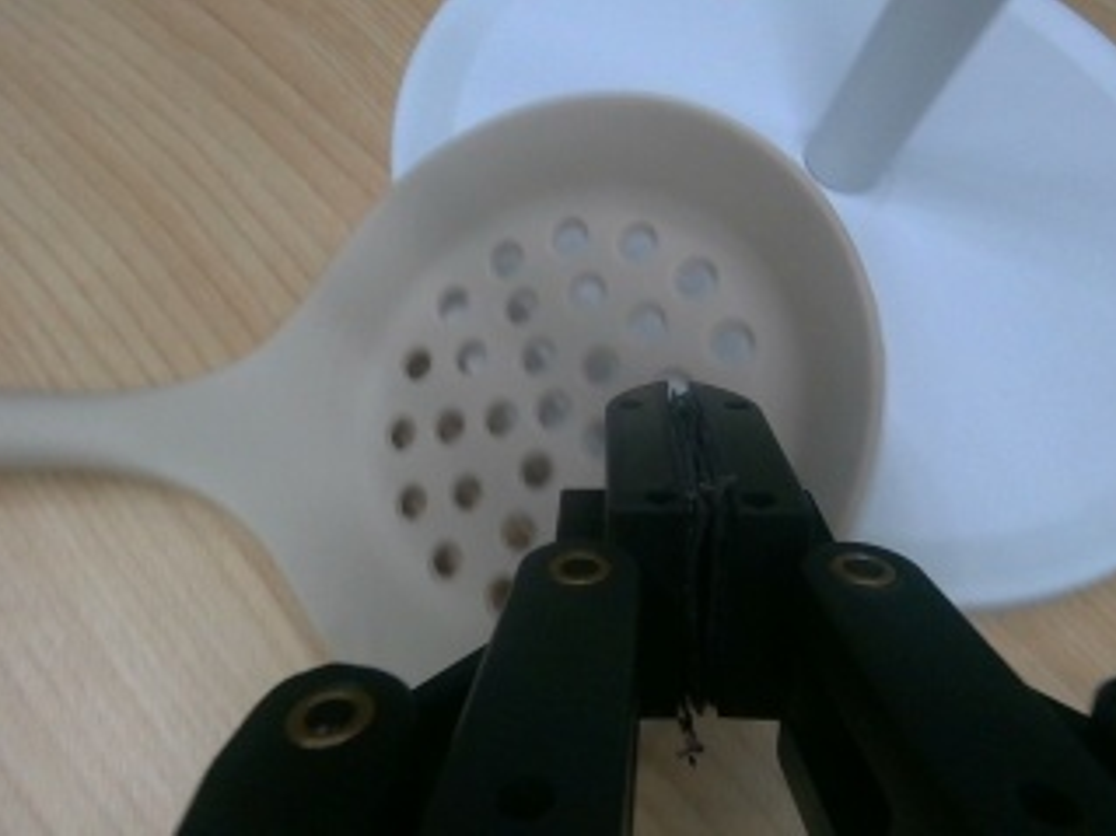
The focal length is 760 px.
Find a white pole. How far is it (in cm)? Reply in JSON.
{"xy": [883, 85], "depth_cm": 15.8}
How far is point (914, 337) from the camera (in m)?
0.166
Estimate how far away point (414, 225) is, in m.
0.125
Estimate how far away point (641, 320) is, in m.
0.119
